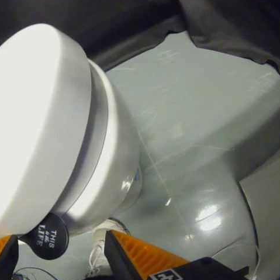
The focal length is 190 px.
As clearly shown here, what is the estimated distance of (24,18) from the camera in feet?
1.239

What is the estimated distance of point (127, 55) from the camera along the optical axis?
0.603 m

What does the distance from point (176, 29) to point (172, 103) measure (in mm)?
343

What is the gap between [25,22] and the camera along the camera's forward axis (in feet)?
1.271

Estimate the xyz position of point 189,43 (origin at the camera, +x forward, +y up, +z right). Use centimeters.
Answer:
(54.4, 34.7, 19.9)

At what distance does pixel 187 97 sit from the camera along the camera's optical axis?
0.493 m

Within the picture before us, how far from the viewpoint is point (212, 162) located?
1.403 ft

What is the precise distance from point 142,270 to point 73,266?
0.501 meters

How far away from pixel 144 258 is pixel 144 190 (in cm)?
36.5

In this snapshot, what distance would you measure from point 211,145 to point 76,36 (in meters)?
0.529

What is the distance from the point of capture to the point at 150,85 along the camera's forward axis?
53.7 cm

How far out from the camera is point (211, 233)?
37.2 centimetres

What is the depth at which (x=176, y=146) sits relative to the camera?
1.527ft

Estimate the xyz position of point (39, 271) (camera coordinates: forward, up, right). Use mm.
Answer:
(417, -495, -270)

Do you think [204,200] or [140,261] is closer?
[140,261]

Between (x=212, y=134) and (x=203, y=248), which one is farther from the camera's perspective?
(x=212, y=134)

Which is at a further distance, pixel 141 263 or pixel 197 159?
pixel 197 159
